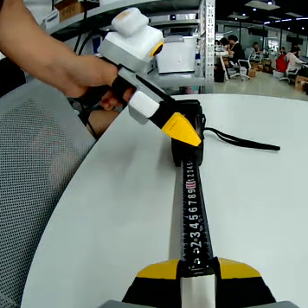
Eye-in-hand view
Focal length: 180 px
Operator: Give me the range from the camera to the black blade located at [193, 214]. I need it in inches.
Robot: 5.8 inches
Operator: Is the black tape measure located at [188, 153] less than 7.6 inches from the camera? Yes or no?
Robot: No
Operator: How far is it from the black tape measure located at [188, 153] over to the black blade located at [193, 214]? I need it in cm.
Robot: 10.9 centimetres
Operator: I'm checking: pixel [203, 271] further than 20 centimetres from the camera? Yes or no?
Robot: No
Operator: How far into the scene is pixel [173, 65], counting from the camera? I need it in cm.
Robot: 114.1 centimetres
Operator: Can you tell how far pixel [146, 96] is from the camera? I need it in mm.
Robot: 207 millimetres
